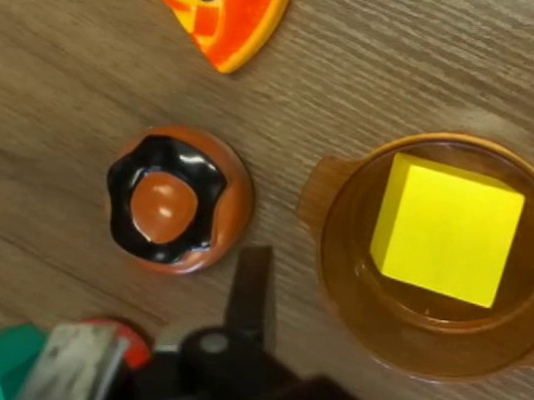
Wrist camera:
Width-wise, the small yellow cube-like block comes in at 4.7 centimeters.
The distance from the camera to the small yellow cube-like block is 24.9 centimeters.
